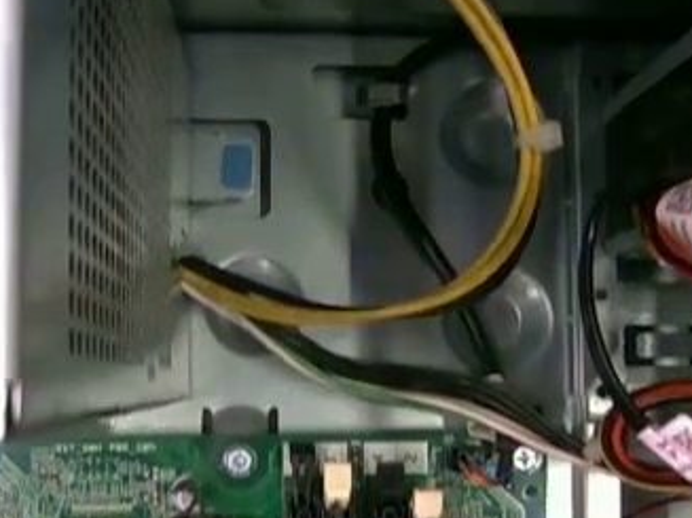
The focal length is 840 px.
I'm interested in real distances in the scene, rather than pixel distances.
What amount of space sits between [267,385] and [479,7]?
0.367 feet

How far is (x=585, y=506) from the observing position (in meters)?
0.22

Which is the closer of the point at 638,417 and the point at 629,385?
the point at 638,417

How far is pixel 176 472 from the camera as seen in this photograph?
0.675ft

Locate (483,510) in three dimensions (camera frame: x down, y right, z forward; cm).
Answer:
(6.5, 3.5, 21.1)

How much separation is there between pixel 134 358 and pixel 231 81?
4.74 inches

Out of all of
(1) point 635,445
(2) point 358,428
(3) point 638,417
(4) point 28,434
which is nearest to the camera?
(4) point 28,434

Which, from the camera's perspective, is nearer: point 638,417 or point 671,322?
point 638,417

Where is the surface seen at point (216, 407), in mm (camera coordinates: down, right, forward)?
(39, -34, 217)

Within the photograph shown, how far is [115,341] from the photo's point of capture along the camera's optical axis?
4.60 inches

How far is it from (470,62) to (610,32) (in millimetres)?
37

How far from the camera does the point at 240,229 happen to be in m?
0.23

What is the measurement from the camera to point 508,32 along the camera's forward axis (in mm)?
234

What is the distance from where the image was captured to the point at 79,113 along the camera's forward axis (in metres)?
0.10

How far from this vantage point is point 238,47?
9.24 inches

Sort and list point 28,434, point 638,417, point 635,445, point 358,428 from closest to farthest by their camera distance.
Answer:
point 28,434
point 638,417
point 635,445
point 358,428

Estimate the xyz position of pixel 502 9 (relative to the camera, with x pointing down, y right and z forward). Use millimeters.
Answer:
(-63, 40, 223)

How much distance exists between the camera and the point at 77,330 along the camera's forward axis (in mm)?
93

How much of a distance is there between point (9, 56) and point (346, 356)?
0.14 metres

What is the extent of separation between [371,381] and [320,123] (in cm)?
7.3

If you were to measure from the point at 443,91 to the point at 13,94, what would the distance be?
0.578ft

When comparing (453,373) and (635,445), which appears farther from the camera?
(453,373)

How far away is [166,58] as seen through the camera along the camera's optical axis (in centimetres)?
18.1
